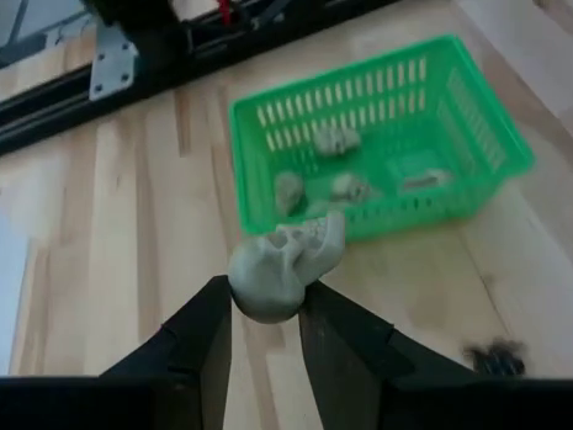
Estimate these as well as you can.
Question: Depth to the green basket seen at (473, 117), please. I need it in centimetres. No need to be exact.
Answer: Estimated at 23 centimetres.

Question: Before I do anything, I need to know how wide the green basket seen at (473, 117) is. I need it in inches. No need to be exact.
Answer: About 6 inches across.

